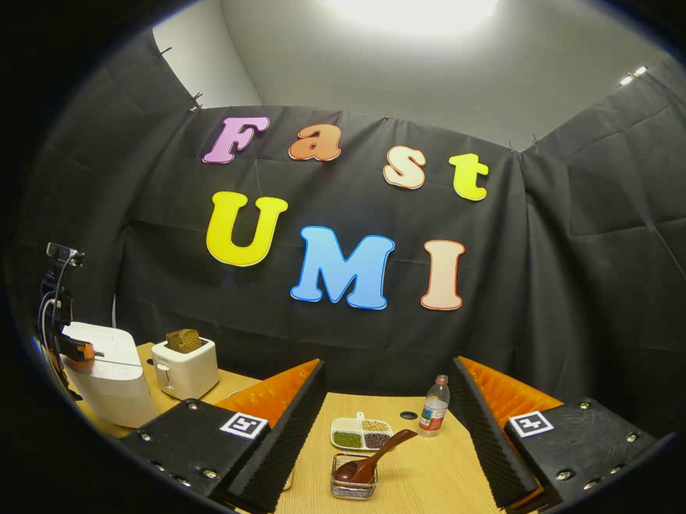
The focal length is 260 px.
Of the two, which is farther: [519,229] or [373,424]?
[519,229]

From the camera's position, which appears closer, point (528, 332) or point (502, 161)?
point (528, 332)

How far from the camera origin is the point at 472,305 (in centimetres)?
87.3

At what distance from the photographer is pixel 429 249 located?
3.049 feet

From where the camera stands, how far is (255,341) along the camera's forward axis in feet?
2.915

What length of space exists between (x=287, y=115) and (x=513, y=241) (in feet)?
4.125

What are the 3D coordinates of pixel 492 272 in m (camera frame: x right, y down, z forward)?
(0.597, 0.073, 0.880)

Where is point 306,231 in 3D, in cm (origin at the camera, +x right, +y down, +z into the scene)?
(-14.3, -11.1, 95.9)

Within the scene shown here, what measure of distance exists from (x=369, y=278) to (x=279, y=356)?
490 mm

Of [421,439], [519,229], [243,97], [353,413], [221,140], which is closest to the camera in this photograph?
[421,439]

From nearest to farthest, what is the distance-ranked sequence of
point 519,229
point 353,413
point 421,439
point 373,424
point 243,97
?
1. point 421,439
2. point 373,424
3. point 353,413
4. point 519,229
5. point 243,97

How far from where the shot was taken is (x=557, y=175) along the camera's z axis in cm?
71.8

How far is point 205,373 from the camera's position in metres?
0.592

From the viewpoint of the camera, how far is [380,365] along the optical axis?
85.0 cm

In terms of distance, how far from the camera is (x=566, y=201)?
657 mm

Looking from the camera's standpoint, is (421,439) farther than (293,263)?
No

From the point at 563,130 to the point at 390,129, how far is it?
87.4 cm

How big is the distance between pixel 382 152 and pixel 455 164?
1.163 ft

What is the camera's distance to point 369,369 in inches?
33.45

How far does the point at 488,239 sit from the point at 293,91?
269.4cm

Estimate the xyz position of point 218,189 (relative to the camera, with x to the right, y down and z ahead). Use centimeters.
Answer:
(-55.9, -32.7, 96.9)

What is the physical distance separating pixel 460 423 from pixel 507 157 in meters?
1.371

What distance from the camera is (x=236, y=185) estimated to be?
38.51 inches
